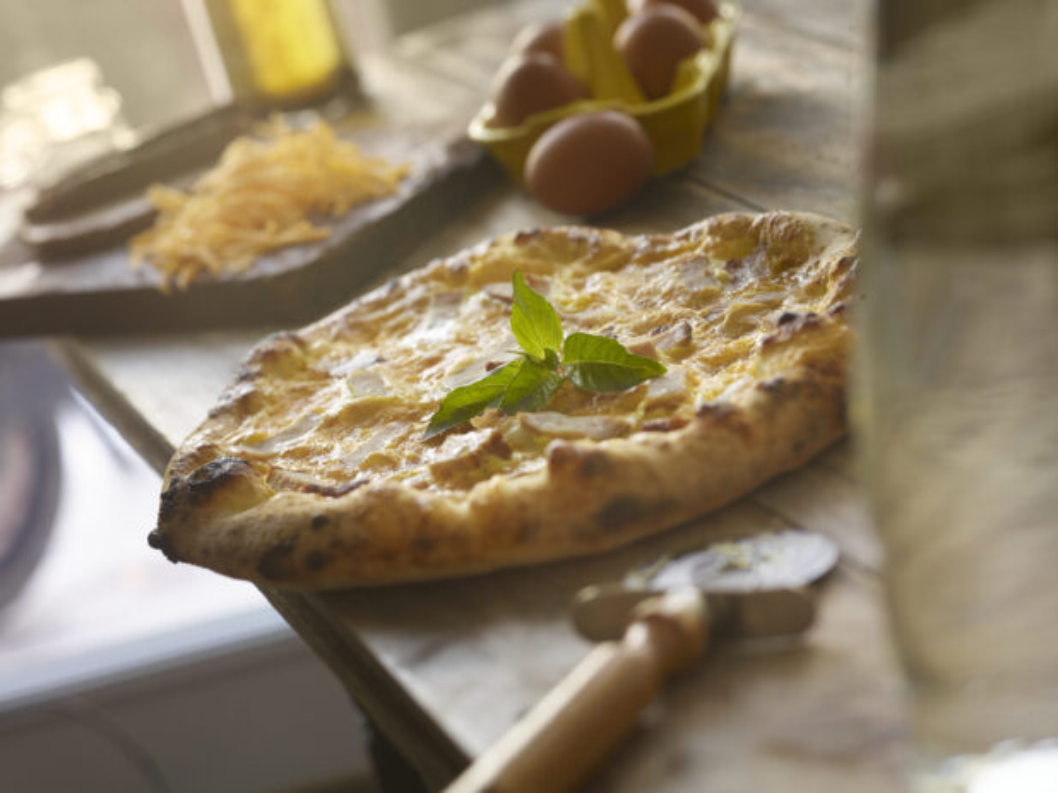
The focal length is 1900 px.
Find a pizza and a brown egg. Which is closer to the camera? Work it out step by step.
Pizza: at (534, 470), depth: about 64.3 cm
Brown egg: at (589, 163), depth: about 85.6 cm
Compare the depths: 64.3 < 85.6
Closer to the camera: pizza
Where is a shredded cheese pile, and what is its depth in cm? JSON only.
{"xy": [261, 202], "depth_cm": 92.8}
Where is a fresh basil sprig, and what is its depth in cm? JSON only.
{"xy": [543, 365], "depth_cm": 67.5}
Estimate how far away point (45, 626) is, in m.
1.194
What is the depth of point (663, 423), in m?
0.641
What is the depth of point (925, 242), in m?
0.480
